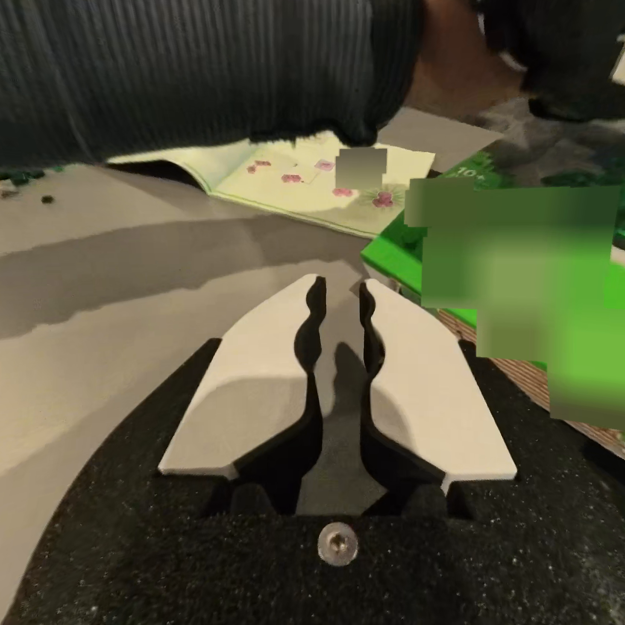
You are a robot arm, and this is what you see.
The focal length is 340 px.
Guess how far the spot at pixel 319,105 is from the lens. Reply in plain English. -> 15.8 cm.
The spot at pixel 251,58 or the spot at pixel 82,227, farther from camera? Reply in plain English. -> The spot at pixel 82,227, I'd say.
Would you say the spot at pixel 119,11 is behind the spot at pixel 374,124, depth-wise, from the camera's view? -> No
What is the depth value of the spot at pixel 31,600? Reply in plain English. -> I'd say 5.1 cm.
